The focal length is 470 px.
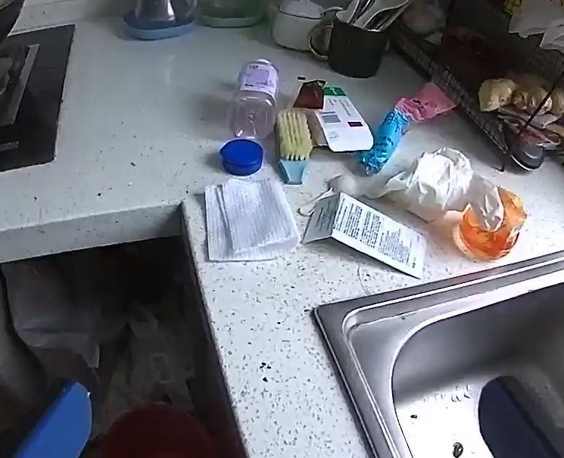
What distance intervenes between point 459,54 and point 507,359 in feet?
1.542

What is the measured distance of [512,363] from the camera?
0.563m

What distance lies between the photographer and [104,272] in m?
0.791

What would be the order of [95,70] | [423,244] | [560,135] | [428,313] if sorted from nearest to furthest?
[428,313] < [423,244] < [560,135] < [95,70]

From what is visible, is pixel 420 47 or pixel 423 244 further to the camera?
pixel 420 47

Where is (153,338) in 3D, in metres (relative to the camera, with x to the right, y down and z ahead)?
(-0.244, 0.205, 0.836)

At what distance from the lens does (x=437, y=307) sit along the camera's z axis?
40.7cm

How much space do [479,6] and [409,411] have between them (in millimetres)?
680

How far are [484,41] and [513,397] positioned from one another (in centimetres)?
74.4

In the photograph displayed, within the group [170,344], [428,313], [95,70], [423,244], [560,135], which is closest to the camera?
[428,313]

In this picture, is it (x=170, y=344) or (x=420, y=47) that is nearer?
(x=420, y=47)

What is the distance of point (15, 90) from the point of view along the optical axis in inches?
22.13

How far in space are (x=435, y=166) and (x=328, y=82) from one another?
10.74 inches

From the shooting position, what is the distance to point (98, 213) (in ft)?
1.426

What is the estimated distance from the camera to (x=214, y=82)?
632 mm

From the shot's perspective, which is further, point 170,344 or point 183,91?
point 170,344

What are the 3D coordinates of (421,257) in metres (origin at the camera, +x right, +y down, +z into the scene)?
(0.137, 0.027, 0.443)

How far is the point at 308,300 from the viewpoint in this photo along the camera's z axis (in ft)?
1.291

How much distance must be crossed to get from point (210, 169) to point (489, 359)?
16.75 inches

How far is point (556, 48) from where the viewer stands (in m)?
0.470

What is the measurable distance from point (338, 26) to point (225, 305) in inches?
18.72

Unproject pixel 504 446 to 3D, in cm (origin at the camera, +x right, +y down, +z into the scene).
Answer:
(5.1, 5.0, 8.9)

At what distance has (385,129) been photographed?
537 mm
